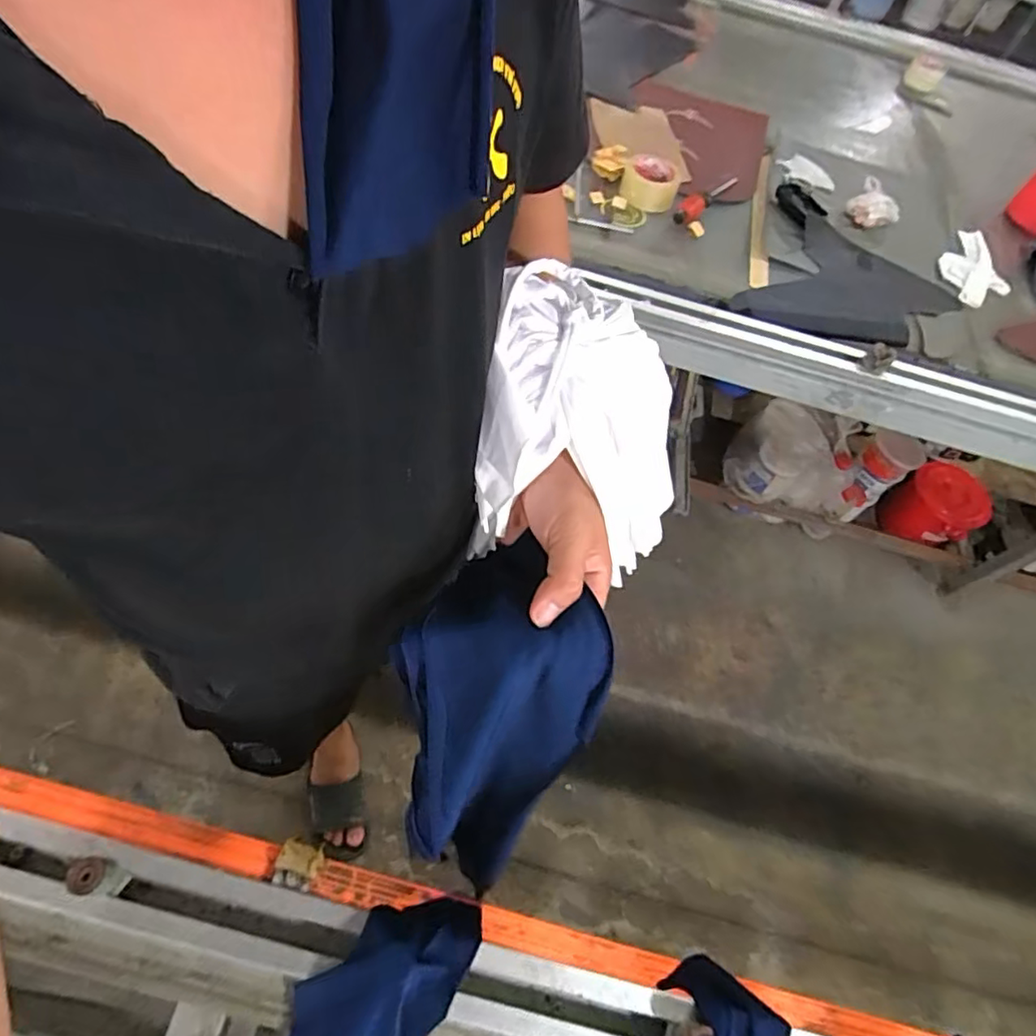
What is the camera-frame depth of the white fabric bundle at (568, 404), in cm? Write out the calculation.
Edge pixels: (532, 261), (493, 549)
Real span across the line of sight ≈ 19.3 cm
Apparent span = √((532 - 493)² + (549 - 261)²) = 291 px
Focal length ≈ 600 px
Distance = focal length · real span / apparent span = 600 · 19.3 / 291 = 39.8 cm
